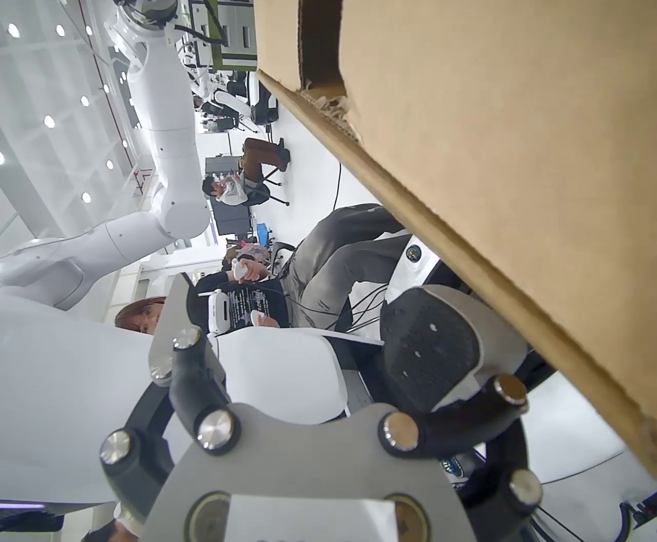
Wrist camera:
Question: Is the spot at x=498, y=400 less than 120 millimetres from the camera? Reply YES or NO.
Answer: YES

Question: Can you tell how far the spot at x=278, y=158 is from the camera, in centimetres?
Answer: 301.4 centimetres

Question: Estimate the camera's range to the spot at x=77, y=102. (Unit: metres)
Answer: 4.387 metres

